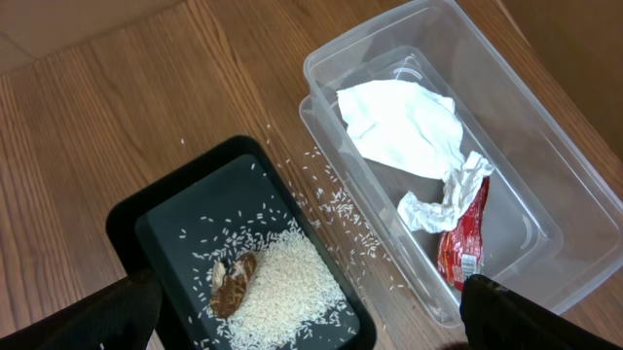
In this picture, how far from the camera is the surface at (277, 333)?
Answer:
Roughly 345 mm
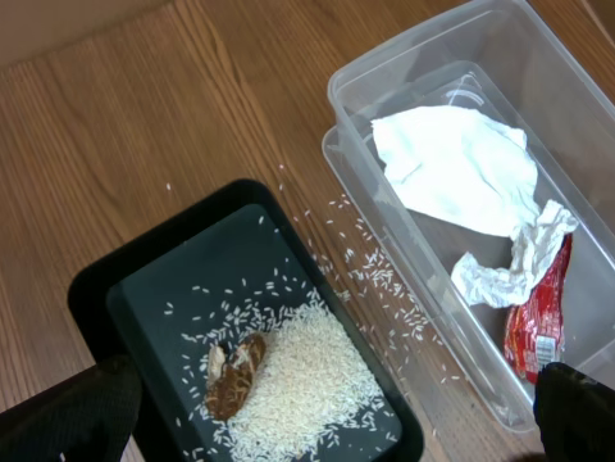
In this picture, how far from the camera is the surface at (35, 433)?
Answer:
Roughly 67 mm
